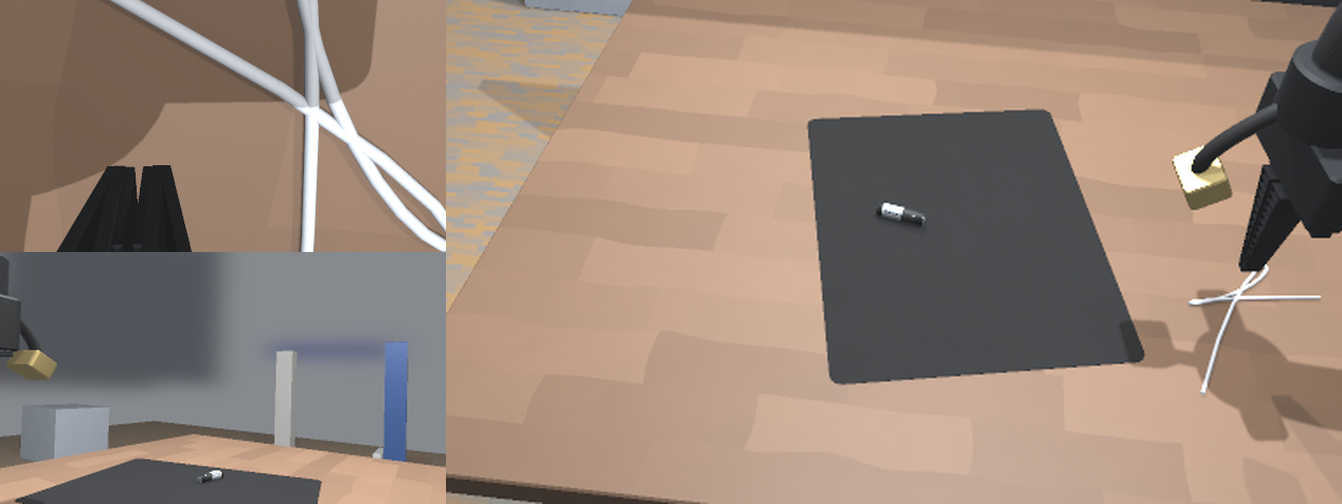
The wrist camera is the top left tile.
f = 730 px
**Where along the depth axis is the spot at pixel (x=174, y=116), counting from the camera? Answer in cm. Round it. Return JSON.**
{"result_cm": 19}

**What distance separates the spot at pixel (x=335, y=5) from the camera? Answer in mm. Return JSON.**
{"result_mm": 175}

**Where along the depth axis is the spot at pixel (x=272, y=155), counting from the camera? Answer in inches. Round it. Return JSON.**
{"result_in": 8}

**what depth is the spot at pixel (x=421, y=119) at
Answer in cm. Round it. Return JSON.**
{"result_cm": 19}

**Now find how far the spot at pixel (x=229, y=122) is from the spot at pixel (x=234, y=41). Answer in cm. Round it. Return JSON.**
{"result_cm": 2}

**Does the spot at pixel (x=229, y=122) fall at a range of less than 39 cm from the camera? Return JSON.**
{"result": true}

